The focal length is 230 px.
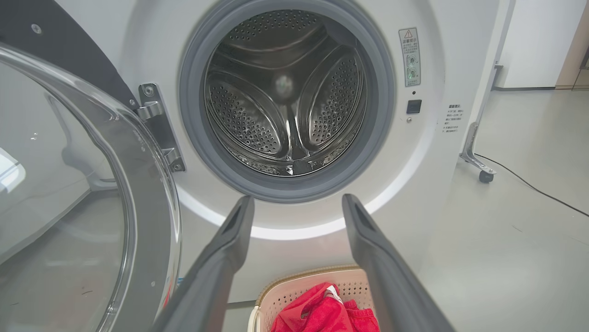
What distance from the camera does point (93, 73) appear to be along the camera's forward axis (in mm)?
213

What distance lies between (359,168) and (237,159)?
0.706 ft

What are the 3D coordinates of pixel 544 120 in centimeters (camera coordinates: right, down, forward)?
(186.7, -32.7, 160.3)

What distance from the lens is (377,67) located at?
31.3 centimetres

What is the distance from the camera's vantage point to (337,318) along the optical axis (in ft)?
1.276

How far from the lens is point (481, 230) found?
70.6 centimetres

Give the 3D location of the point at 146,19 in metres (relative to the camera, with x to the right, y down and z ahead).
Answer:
(-0.181, -0.175, 0.264)

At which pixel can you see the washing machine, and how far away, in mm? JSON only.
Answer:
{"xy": [428, 184], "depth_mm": 395}

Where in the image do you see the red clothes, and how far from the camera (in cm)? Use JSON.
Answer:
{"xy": [322, 313], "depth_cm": 39.3}

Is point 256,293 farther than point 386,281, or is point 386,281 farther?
point 256,293

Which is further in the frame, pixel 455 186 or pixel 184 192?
pixel 455 186

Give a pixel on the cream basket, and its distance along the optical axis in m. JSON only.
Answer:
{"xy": [294, 288], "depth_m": 0.438}

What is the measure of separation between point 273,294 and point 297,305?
0.168 ft

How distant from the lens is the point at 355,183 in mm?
406

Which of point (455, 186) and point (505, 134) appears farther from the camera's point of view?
point (505, 134)

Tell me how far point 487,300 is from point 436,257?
0.457 feet

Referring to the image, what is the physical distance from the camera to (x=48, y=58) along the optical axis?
0.164 metres

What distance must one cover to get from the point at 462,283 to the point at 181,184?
683 mm

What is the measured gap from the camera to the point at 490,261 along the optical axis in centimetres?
60.1

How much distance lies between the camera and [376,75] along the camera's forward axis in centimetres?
32.0
